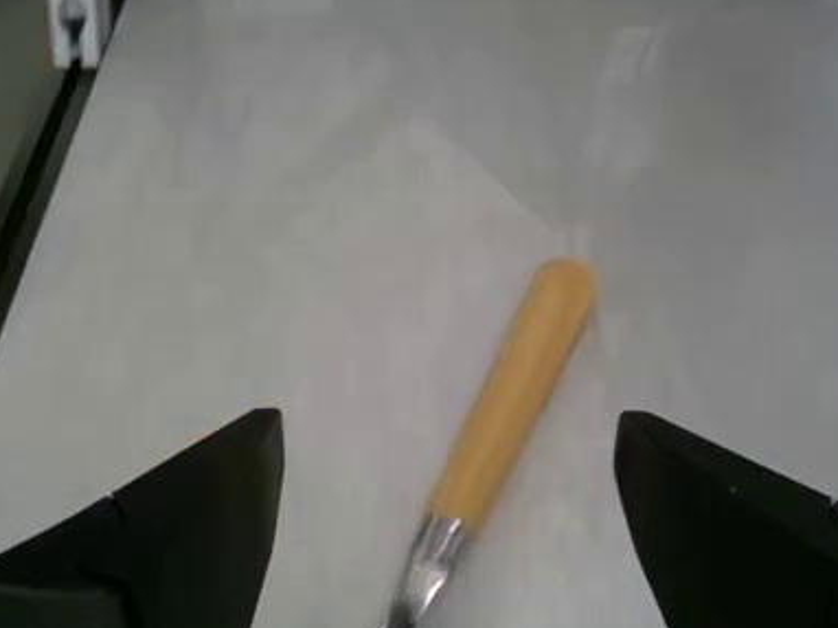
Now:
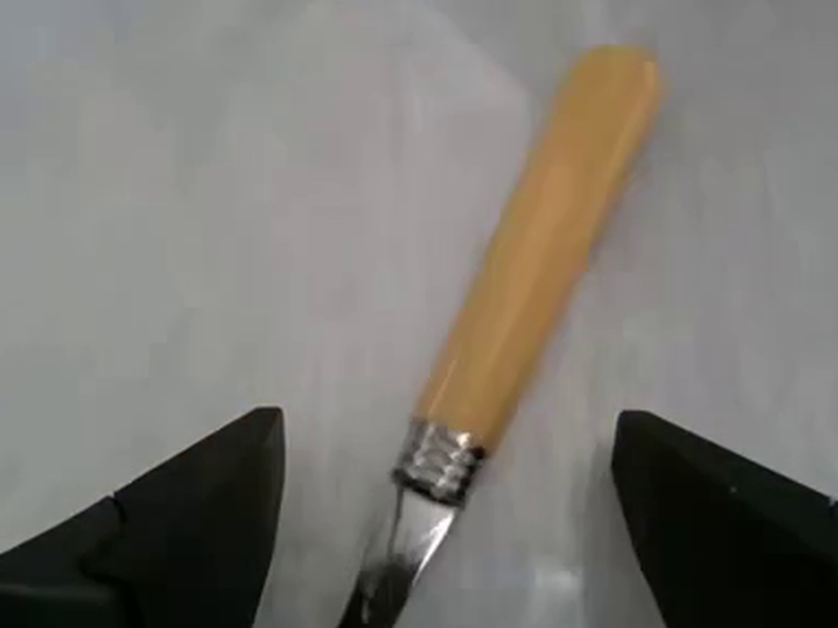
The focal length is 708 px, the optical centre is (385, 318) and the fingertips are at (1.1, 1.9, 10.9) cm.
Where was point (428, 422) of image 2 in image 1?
[433, 516]
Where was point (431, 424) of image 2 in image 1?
[434, 517]
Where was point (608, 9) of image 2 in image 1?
[585, 226]
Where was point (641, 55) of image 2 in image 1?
[586, 267]
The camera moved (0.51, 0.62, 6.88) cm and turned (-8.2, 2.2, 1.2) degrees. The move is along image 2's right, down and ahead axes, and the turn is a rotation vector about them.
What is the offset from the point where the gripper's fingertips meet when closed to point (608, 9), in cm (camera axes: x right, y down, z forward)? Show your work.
Same point in image 1: (585, 226)
Lens distortion: small
Without the rotation = (585, 226) rotated by (8.2, -2.2, -1.2) degrees = (558, 118)
Shift in y = 118 - 9 = 109 px
Pixels from centre = 118 - 318 = -200 px
Depth = (focal length * move down - pixels from centre * move ahead) / shift = (708 * 0.62 - (-200) * 6.88) / 109 = (438.96 - (-1376)) / 109 = 1814.96 / 109 = 16.7 cm
Right of the camera = (x - centre x) * depth / focal length = (608 - 385) * 16.7 / 708 = 5.3 cm
Down from the camera = (y - centre y) * depth / focal length = (9 - 318) * 16.7 / 708 = -7.3 cm
From the fingertips = (right, down, depth) - fingertips = (5.3, -7.3, 16.7) - (1.1, 1.9, 10.9) = (4.2, -9.2, 5.8) cm
Would closing now pinch that exact spot? no
